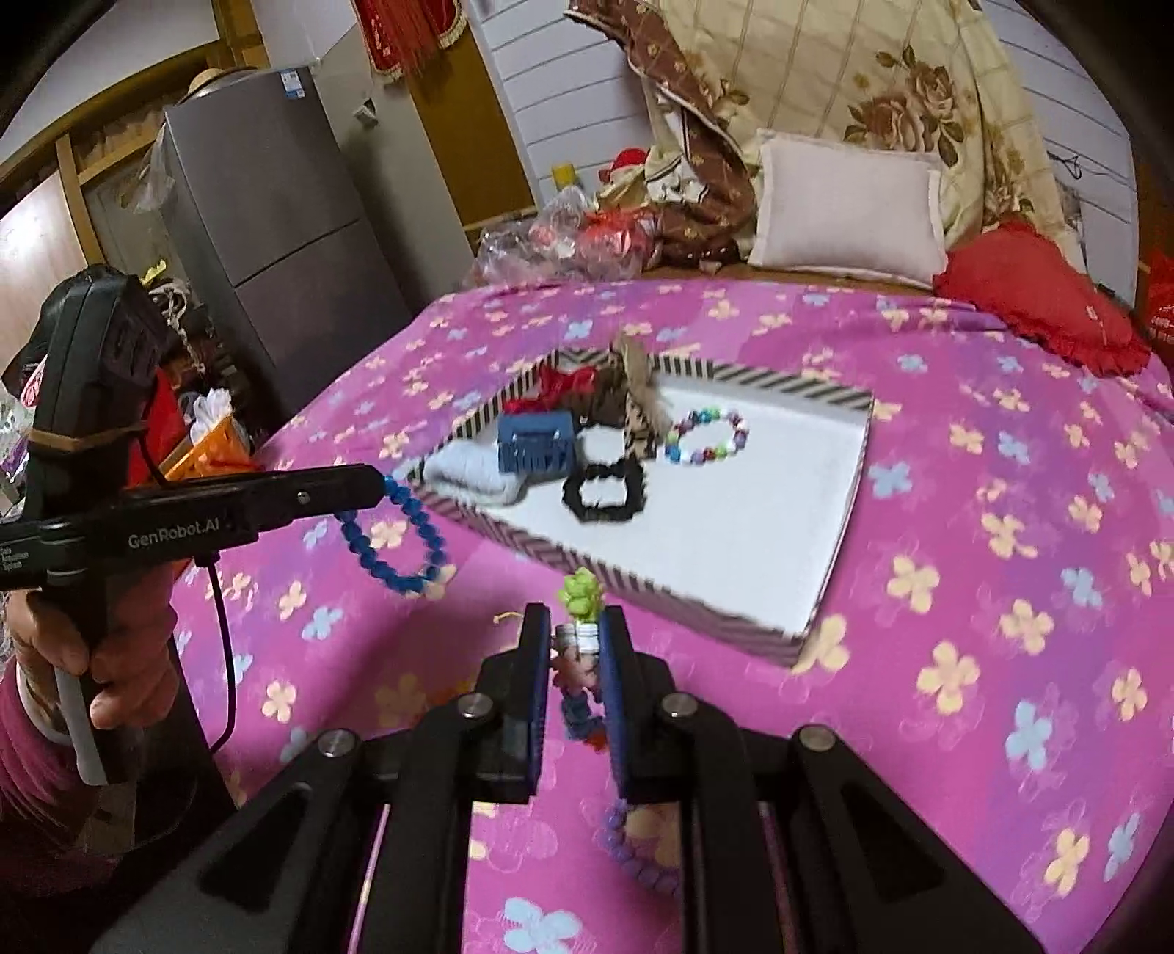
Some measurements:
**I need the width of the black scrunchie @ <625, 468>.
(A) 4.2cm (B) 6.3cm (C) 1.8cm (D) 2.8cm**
B

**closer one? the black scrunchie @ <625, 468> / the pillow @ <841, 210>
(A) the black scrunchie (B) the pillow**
A

